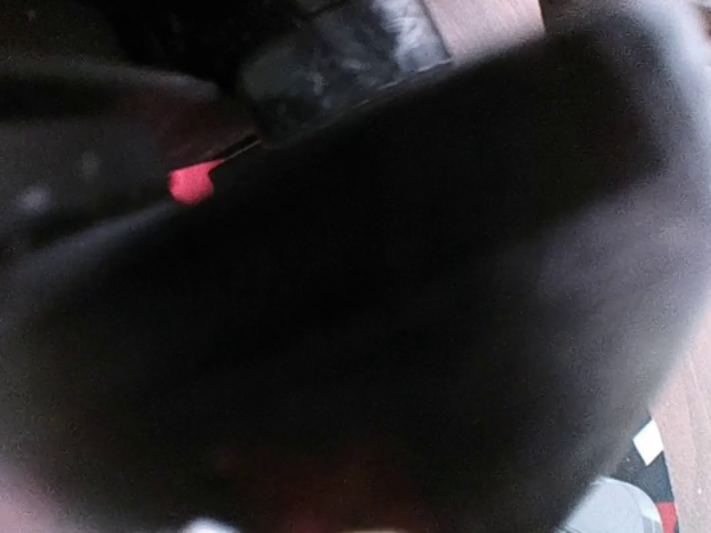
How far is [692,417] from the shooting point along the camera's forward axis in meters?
0.121

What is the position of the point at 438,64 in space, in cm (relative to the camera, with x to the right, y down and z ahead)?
(0.8, -1.9, 4.0)

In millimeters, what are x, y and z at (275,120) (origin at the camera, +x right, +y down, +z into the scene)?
(-7, -13, 40)

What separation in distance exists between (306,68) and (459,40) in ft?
0.399

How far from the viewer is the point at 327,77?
3.9 cm

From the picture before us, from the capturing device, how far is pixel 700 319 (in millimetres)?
130

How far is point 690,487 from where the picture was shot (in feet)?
0.382

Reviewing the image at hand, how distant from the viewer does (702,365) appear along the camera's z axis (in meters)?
0.126

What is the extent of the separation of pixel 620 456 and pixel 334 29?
0.451ft

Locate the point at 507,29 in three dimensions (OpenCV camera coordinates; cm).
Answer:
(5.4, -8.5, 14.1)

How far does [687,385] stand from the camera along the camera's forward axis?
12.4cm

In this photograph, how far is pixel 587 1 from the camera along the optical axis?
5.0 centimetres

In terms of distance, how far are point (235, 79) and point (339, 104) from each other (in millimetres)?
10

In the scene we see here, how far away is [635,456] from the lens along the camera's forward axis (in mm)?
114

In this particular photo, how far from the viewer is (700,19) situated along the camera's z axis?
4.2cm
